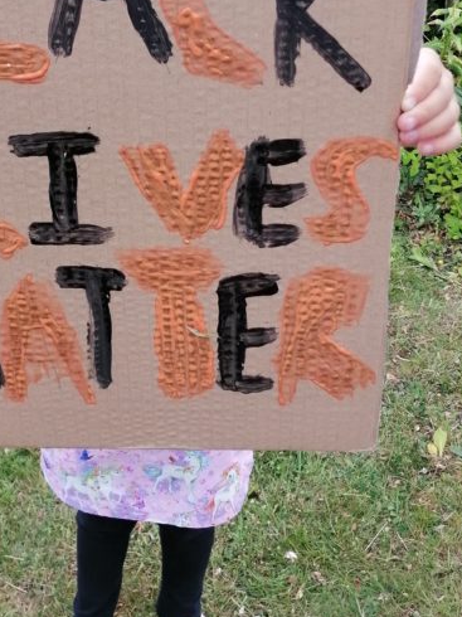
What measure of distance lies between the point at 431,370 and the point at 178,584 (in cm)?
115

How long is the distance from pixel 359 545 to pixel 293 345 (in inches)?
43.8

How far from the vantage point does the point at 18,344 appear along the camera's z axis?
46.5 inches

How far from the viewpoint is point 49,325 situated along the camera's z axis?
1.16 m

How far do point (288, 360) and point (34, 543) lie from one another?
46.4 inches

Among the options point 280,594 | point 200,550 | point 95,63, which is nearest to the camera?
point 95,63

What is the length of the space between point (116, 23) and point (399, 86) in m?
0.33

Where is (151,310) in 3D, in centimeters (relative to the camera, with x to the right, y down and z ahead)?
(-10, 0, 116)

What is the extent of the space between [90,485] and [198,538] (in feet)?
0.84

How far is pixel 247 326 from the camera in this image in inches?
46.4

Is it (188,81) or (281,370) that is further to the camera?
(281,370)

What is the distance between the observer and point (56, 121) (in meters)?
1.01

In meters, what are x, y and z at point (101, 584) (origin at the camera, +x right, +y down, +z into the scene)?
(-0.25, 0.52, 1.73)

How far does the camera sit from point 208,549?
1695 millimetres

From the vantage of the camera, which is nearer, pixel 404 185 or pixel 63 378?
pixel 63 378

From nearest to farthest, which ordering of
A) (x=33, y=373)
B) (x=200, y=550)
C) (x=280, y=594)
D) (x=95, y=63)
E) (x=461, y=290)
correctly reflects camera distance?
(x=95, y=63) → (x=33, y=373) → (x=200, y=550) → (x=280, y=594) → (x=461, y=290)

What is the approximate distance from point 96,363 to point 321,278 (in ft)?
1.06

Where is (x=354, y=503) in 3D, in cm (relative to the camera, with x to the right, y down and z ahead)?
(29, 46, 227)

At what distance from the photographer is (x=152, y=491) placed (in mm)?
1493

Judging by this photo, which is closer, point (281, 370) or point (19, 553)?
point (281, 370)

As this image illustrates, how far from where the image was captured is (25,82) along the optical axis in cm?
98

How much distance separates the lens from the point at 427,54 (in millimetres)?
1065

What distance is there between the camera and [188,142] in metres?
1.04
